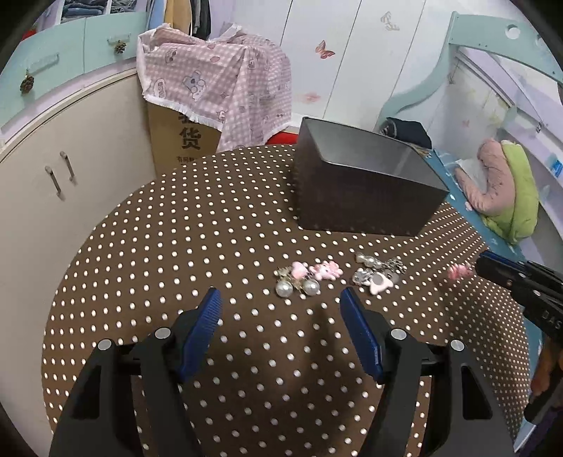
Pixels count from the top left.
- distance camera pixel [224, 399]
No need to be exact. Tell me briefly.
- 95mm from the camera.
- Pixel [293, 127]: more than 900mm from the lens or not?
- Yes
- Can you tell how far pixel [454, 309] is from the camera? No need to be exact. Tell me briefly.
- Somewhere near 157mm.
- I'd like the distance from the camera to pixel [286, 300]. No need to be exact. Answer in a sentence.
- It's about 145mm away.
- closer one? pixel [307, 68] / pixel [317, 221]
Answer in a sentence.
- Pixel [317, 221] is in front.
